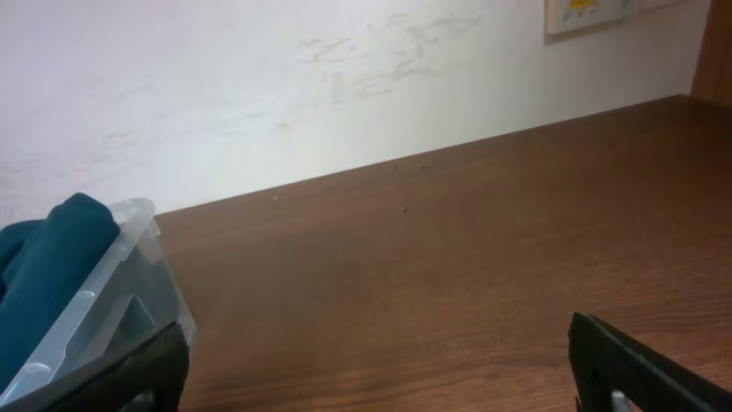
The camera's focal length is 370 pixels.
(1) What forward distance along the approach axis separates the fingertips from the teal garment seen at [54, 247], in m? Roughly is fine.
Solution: 0.12
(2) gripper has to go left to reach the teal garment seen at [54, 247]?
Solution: yes
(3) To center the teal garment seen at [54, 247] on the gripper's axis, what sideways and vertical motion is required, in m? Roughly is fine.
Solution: 0.19 to the left, 0.04 down
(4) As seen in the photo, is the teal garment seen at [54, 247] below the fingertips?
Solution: no
